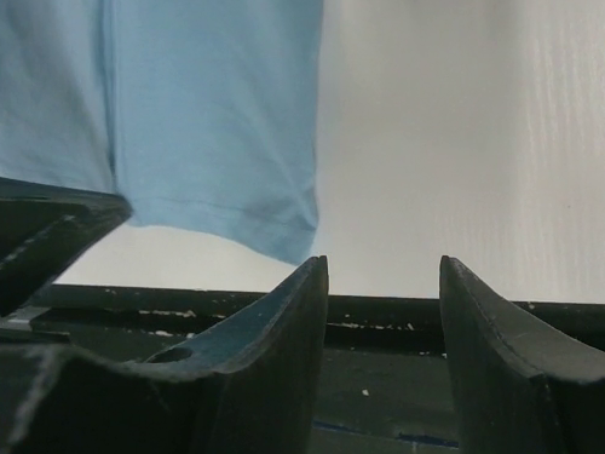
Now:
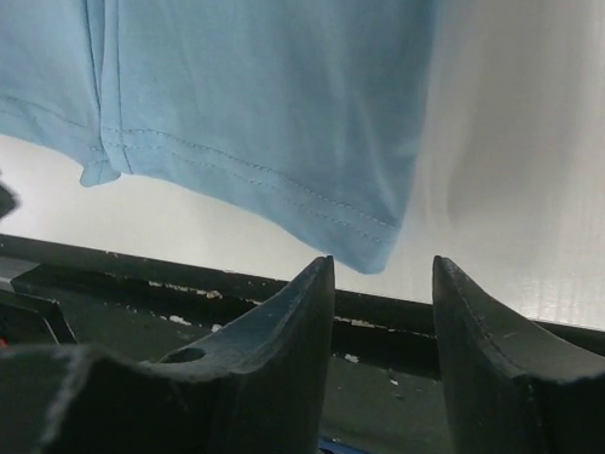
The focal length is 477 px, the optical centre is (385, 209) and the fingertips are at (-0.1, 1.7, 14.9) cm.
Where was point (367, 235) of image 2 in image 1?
[298, 241]
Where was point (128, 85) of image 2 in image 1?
[133, 172]
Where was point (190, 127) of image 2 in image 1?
[179, 191]
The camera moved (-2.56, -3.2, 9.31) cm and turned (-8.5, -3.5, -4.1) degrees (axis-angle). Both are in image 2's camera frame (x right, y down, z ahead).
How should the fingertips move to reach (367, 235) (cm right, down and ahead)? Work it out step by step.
Match in image 1: (298, 241)
Lens distortion: small
With the camera's turn undone = (298, 241) rotated by (8.5, 3.5, 4.1) degrees = (328, 165)
Shift in y = 165 - 235 = -70 px
Pixels from centre = 165 - 209 = -44 px
Depth = (focal length × move down - pixels from centre × move ahead) / shift = (477 × (-3.2) - (-44) × 9.31) / (-70) = (-1526.4 - (-409.64)) / (-70) = -1116.76 / (-70) = 16.0 cm
Right of the camera = (x - centre x) × depth / focal length = (367 - 385) × 16.0 / 477 = -0.6 cm
Down from the camera = (y - centre y) × depth / focal length = (235 - 209) × 16.0 / 477 = 0.9 cm
Offset = (right, down, depth) - fingertips = (-0.6, 0.9, 16.0) - (-0.1, 1.7, 14.9) = (-0.5, -0.8, 1.1) cm
If I closed now, would that point be between the fingertips? maybe
